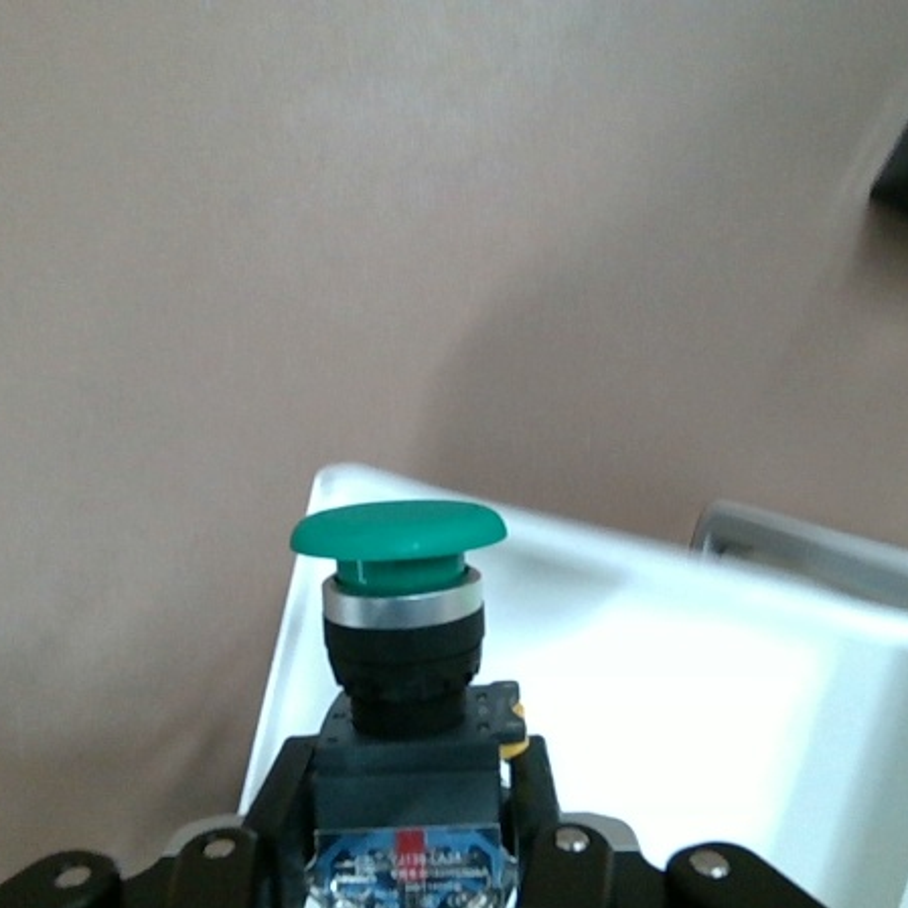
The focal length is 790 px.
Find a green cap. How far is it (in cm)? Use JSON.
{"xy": [394, 548], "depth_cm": 13.2}
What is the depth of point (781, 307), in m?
0.31
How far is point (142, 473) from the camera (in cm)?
29.3
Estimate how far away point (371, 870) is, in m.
0.14
